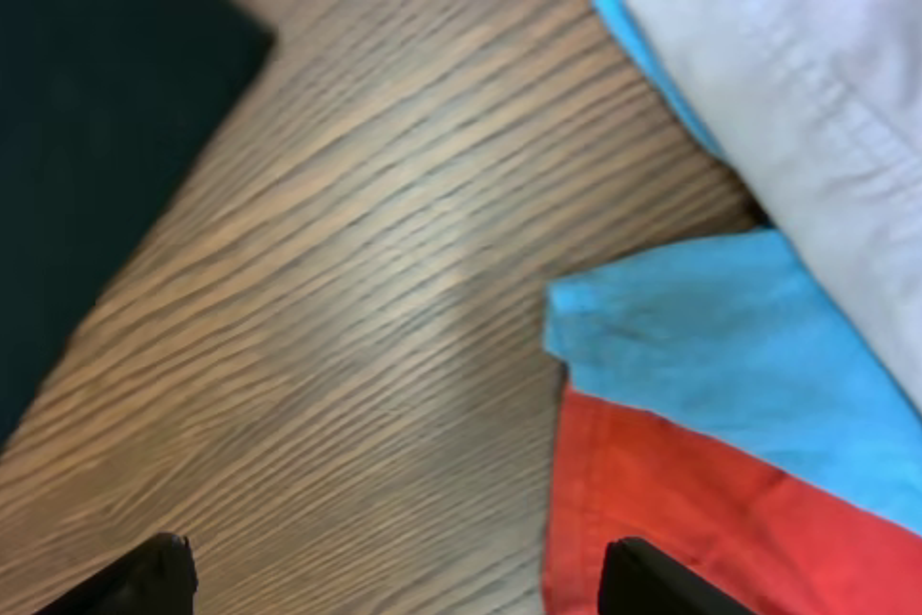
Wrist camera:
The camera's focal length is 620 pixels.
### Lateral offset, tool tip to the blue cloth at (x=699, y=333) in millimetres?
97 millimetres right

### Sideways distance, fingertips to the black fabric at (x=8, y=121) in millimetres?
156 millimetres left

### End effector frame, image vertical: up or down toward the black fabric at (x=8, y=121)?
Up

### How far in the gripper's pointing direction does the black fabric at (x=8, y=121) lie beyond the fingertips in millimetres?
Around 186 millimetres

